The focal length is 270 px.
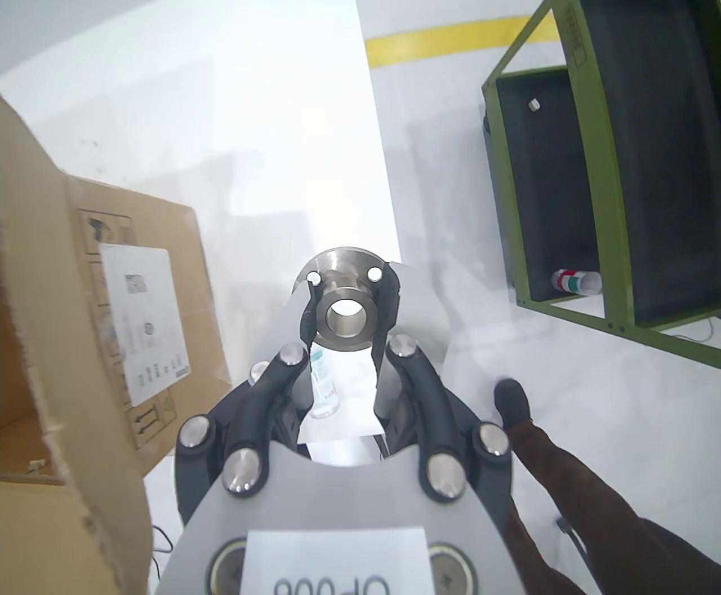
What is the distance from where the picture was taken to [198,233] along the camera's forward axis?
1.083ft

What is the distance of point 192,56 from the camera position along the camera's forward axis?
1.002 feet

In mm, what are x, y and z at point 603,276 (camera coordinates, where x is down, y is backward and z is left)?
(-25, -492, -495)

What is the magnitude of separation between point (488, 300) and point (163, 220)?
0.958m

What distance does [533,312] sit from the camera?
36.71 inches

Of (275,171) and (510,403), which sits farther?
(510,403)

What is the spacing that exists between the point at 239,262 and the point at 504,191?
2.567 feet

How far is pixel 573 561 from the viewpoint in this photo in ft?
3.318

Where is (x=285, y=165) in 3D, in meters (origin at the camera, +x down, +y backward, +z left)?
(-0.146, -0.316, 0.077)

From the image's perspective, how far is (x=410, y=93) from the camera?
0.896 metres

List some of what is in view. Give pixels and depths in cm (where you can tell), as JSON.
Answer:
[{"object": "green metal rack", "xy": [591, 197]}, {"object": "metal flange bushing", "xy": [346, 307]}, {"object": "small bottle", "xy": [323, 383], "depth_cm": 33.9}]

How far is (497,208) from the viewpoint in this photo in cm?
90.4

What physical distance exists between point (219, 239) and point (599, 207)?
0.649 meters

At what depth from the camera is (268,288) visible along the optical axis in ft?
1.097

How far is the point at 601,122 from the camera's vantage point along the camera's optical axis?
430mm

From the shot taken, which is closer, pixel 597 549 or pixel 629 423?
pixel 597 549

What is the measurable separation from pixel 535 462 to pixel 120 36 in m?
1.262

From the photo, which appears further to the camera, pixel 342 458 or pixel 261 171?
pixel 342 458
